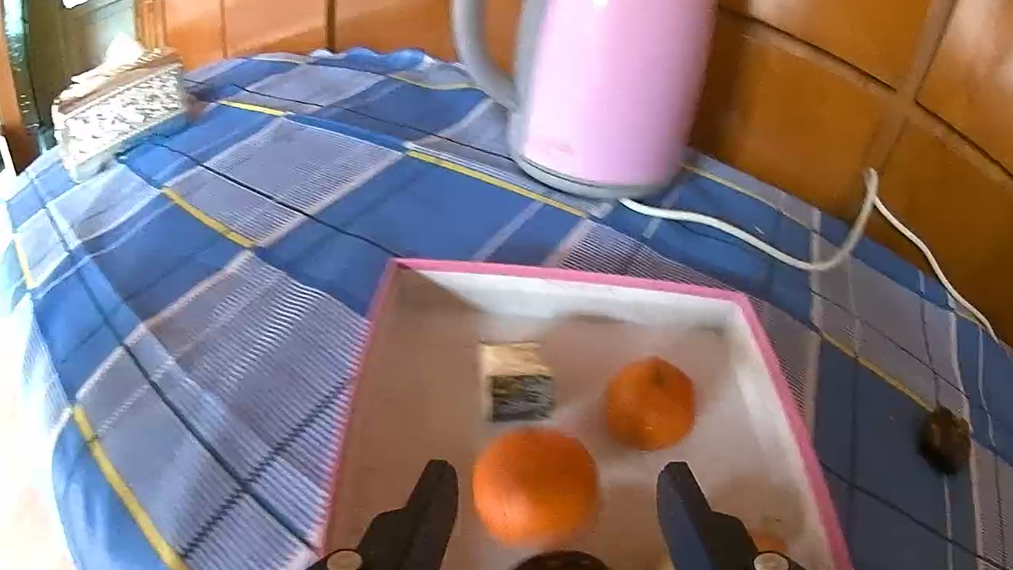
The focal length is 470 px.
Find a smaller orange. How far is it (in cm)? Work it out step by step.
Pixel: (649, 402)
Opposite edges: (650, 357), (650, 451)
Span in pixels = 451 - 357 = 94 px
Actual span: about 3.9 cm
Depth = focal length * actual span / span in pixels = 470 * 3.9 / 94 = 19.5 cm
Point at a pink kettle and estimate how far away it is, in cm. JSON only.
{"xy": [613, 33], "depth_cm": 25.6}
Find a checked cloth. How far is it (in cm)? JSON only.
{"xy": [267, 241], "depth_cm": 26.5}
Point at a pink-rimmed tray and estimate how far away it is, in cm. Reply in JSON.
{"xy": [725, 375], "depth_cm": 24.0}
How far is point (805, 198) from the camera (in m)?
0.44
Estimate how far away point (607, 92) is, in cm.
28.6
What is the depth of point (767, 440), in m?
0.21
